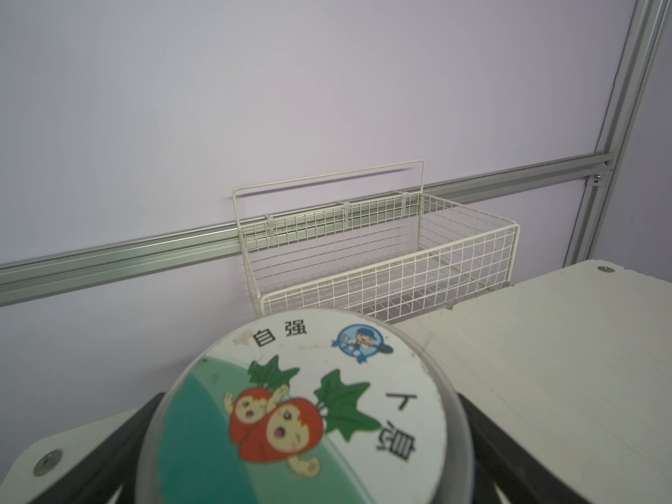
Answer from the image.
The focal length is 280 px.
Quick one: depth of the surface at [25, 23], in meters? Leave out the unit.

0.214

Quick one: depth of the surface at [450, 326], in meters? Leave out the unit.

0.237

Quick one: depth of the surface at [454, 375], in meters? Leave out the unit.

0.195

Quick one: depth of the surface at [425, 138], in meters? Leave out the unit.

0.414

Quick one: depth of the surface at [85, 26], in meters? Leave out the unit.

0.230

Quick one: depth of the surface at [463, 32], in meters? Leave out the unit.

0.382

